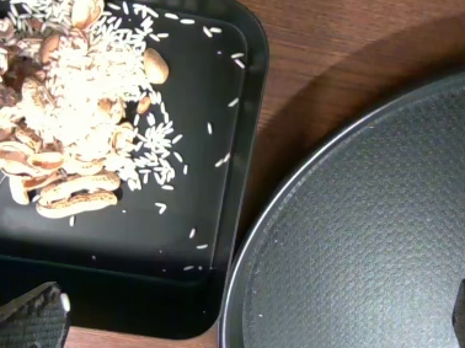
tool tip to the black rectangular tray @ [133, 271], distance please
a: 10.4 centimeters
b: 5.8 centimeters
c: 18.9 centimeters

c: 18.9 centimeters

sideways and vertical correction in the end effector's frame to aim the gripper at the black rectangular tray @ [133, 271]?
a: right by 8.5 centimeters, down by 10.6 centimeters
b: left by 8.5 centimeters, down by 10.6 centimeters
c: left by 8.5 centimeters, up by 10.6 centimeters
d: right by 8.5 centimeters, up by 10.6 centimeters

b: left by 8.5 centimeters, down by 10.6 centimeters

